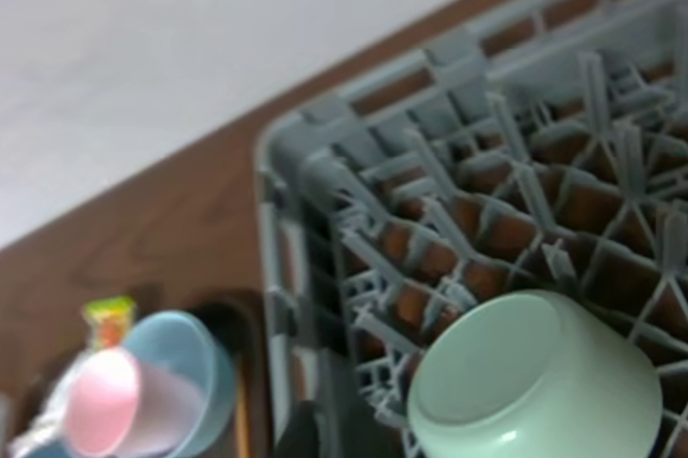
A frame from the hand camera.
**Question:** What's the z-distance of the bowl at (x=535, y=394) from the camera?
**Answer:** 9.6 inches from the camera.

**Question:** What is the true length of the cup at (x=136, y=406), not its size in pixels?
**Answer:** That's around 3.6 inches.

